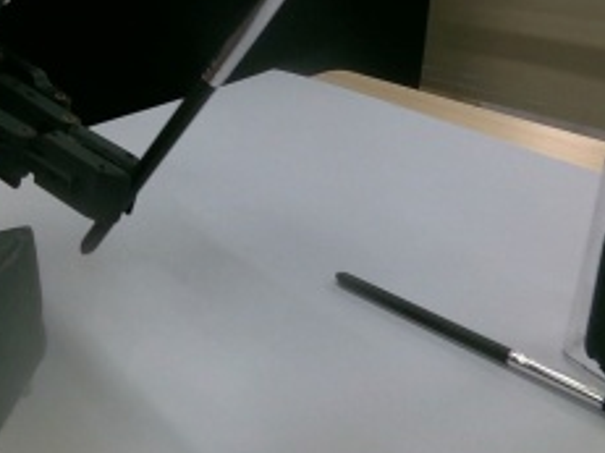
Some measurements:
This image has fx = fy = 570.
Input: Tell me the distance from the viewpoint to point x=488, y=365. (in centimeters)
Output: 27.3 centimeters or so.
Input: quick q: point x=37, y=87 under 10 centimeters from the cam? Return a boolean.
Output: false
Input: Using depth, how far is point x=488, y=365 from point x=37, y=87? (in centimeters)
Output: Somewhere around 24.2 centimeters.
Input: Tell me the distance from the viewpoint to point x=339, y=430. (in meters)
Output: Close to 0.246 meters.
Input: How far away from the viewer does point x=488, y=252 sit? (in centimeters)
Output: 34.9 centimeters, roughly.
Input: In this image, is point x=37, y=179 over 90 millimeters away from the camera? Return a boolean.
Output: true
